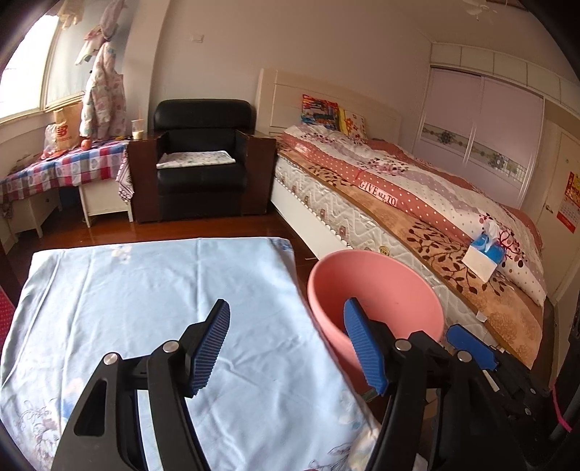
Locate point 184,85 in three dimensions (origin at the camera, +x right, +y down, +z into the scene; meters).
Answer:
(-0.877, -1.349, 1.364)

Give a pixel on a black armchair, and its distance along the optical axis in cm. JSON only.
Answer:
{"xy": [202, 180], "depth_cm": 122.0}

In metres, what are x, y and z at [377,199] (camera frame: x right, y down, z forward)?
(0.316, -0.167, 0.747)

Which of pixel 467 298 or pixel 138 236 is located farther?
pixel 138 236

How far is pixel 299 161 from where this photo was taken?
1.15m

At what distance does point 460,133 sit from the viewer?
1.95 metres

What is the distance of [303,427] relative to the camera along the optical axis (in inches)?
6.69

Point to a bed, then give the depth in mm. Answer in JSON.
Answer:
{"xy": [417, 203], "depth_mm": 626}

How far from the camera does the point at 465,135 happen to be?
1879 millimetres

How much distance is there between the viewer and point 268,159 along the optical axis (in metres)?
1.35

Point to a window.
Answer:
[29, 80]

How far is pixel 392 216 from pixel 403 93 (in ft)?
8.59

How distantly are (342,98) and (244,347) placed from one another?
7.581 ft

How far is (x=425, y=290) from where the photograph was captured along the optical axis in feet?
1.11

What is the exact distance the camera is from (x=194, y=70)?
1318mm

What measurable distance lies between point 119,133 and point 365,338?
197.7 cm

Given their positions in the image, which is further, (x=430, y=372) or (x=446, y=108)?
(x=446, y=108)

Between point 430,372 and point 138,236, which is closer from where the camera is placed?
point 430,372

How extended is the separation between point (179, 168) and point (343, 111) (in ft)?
5.31

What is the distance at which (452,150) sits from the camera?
2.14m
